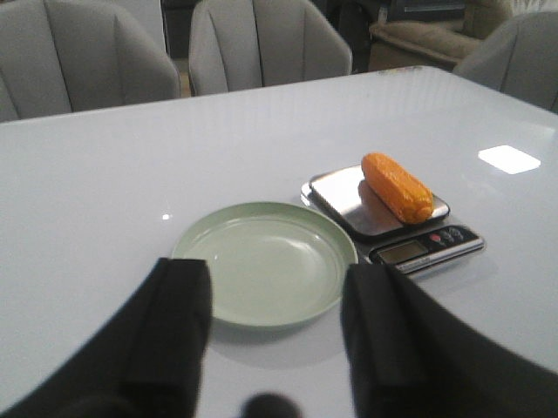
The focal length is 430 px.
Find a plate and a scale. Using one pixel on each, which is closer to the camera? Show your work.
Plate: at (280, 257), depth ~ 48.7 cm
Scale: at (340, 193), depth ~ 54.5 cm
Compare the depths: 48.7 < 54.5
Closer: plate
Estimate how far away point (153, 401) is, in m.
0.074
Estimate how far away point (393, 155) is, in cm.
71.6
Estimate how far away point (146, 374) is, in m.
0.075
